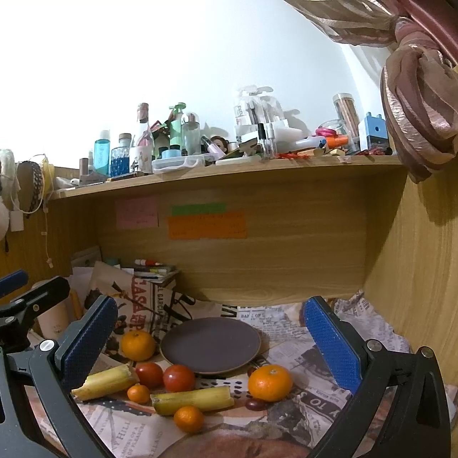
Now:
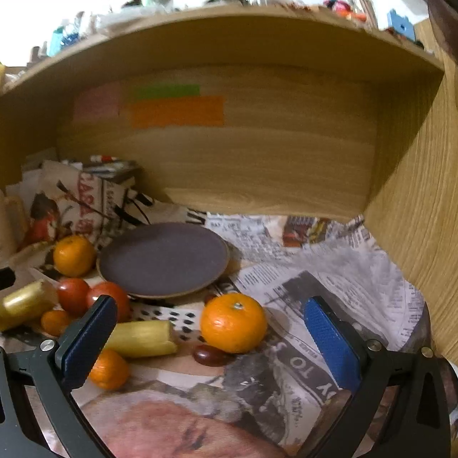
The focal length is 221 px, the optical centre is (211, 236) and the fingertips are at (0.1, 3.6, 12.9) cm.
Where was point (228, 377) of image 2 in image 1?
[270, 416]
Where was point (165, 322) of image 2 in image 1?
[224, 387]
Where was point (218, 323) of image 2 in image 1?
[261, 383]
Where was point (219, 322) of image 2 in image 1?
[261, 383]
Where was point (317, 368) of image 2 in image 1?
[329, 403]
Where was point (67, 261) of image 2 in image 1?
[135, 350]
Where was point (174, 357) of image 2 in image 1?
[233, 409]
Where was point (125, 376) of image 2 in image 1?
[201, 423]
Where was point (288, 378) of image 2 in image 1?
[310, 411]
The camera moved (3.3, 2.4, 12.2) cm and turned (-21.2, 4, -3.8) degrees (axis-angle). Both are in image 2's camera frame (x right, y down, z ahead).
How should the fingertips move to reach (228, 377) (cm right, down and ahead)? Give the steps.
In image 1: (270, 416)
Lens distortion: too large to triangulate
Depth ~ 16.4 cm
Right of the camera ~ 1.5 cm
Down from the camera ~ 12.4 cm
From the fingertips = (right, down, depth) - fingertips = (1.5, 12.4, 16.4) - (0.1, 3.6, 12.9) = (1.4, 8.8, 3.5) cm
Between the fingers? no
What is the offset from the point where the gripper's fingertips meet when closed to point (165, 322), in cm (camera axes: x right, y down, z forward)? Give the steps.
In image 1: (224, 387)
Lens distortion: too large to triangulate
Depth ~ 18.4 cm
Right of the camera ~ -4.1 cm
Down from the camera ~ 7.8 cm
From the fingertips = (right, down, depth) - fingertips = (-4.1, 7.8, 18.4) - (0.1, 3.6, 12.9) = (-4.2, 4.2, 5.5) cm
Between the fingers? no
